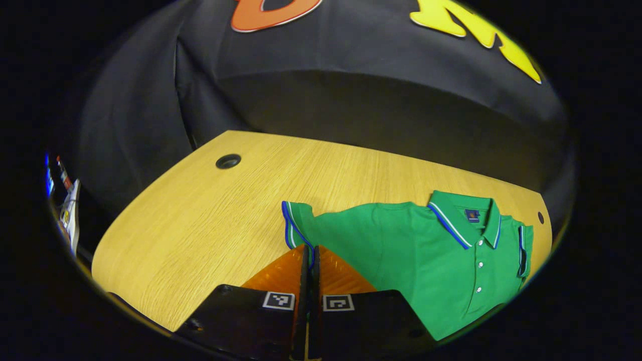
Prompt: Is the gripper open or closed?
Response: The gripper looks closed, with its two orange fingers nearly together.

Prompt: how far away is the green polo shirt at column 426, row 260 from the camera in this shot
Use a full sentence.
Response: The photo places the green polo shirt at column 426, row 260 at a depth of 0.150 m.

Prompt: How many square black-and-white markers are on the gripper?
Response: Two

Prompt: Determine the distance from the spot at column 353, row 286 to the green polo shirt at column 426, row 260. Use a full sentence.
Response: Measured point to point, the spot at column 353, row 286 and the green polo shirt at column 426, row 260 are 0.147 m apart.

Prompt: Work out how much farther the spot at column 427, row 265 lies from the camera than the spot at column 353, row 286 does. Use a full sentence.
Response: The spot at column 427, row 265 is more remote from the camera than the spot at column 353, row 286 by 0.068 m.

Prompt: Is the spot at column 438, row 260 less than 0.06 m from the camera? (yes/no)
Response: No.

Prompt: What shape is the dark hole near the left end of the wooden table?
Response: Round

